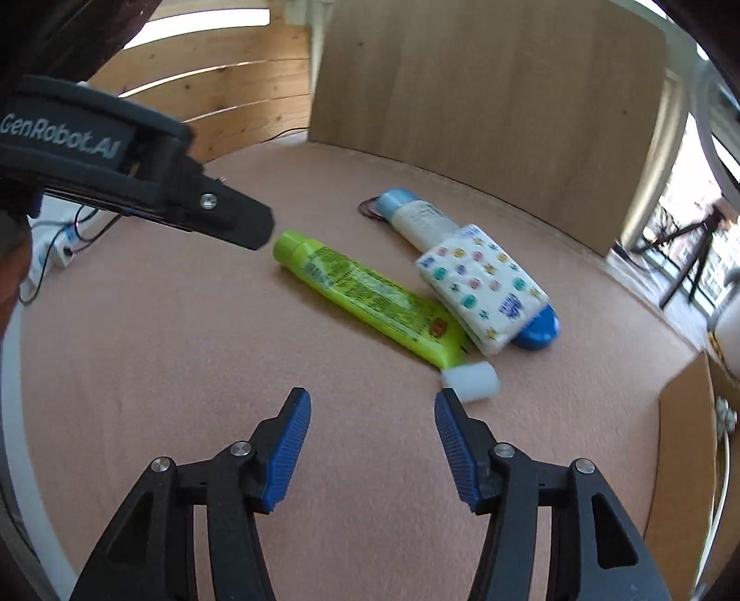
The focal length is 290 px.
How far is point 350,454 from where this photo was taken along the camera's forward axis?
127 millimetres

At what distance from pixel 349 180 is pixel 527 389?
0.981 feet

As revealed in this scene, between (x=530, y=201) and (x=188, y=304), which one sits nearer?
(x=188, y=304)

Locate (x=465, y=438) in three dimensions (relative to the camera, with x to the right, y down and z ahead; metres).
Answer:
(0.030, 0.037, 0.081)

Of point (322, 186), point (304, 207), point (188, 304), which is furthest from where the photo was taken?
point (322, 186)

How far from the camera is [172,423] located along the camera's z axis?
12.3cm

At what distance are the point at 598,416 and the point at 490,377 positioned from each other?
97mm

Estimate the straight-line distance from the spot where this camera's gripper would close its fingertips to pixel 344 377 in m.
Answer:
0.03

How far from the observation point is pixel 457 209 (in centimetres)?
29.4

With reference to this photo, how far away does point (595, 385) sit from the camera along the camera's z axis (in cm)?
15.7

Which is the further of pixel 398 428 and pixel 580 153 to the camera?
pixel 580 153

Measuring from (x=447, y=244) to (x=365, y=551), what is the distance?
174 mm

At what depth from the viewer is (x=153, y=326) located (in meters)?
0.16

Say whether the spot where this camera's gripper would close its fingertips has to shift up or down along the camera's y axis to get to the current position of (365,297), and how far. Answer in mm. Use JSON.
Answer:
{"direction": "up", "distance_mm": 51}

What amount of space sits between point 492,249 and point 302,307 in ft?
0.42

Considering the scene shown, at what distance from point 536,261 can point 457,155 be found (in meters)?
0.20

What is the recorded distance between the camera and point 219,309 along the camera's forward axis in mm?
177

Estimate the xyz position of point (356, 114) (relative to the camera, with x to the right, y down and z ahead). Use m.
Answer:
(-0.025, -0.335, 0.376)

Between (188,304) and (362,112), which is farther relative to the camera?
(362,112)

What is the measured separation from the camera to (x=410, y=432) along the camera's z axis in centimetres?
13.6

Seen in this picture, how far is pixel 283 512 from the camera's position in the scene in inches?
4.11

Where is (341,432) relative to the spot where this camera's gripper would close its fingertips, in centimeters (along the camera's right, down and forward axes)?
(-1.6, 1.9, 0.4)

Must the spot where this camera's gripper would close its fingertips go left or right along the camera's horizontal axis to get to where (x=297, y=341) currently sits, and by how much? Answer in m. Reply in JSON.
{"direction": "left", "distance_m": 0.045}

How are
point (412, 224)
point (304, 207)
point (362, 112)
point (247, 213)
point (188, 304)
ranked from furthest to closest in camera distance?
point (362, 112) → point (304, 207) → point (412, 224) → point (188, 304) → point (247, 213)

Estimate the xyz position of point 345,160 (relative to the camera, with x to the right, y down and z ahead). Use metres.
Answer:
(-0.039, -0.236, 0.375)

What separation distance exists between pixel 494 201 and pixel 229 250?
0.32m

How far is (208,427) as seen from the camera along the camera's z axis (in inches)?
4.94
